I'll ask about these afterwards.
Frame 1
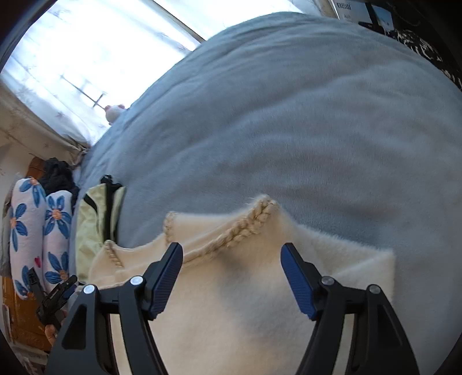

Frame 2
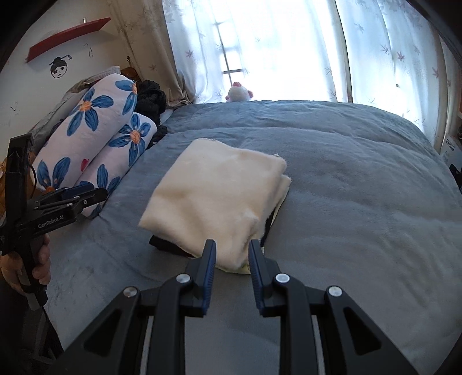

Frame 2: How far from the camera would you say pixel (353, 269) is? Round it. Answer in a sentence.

The distance between the camera and pixel (353, 269) comes out to 11 inches.

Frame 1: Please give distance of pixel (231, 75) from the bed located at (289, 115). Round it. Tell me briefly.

Pixel (231, 75) and the bed located at (289, 115) are 8 inches apart.

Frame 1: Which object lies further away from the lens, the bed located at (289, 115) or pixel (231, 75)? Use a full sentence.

Between the bed located at (289, 115) and pixel (231, 75), the one lying at greater depth is pixel (231, 75).

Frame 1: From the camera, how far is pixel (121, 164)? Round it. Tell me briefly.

The depth of pixel (121, 164) is 17 inches.

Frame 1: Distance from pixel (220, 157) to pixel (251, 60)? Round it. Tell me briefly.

Going straight from pixel (251, 60) to pixel (220, 157) covers 11 inches.

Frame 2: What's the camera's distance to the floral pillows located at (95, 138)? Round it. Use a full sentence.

The distance between the camera and the floral pillows located at (95, 138) comes out to 20 inches.

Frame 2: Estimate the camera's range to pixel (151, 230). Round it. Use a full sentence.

From where the picture was taken, pixel (151, 230) is about 14 inches away.

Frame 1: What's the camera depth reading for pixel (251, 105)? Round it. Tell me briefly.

The camera sees pixel (251, 105) at a depth of 10 inches.

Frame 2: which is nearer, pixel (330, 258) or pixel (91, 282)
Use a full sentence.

Of pixel (330, 258) and pixel (91, 282), the one in front from the camera's view is pixel (330, 258).

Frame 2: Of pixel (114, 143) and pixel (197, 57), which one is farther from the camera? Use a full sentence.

Between pixel (114, 143) and pixel (197, 57), the one that lies farther from the camera is pixel (197, 57).

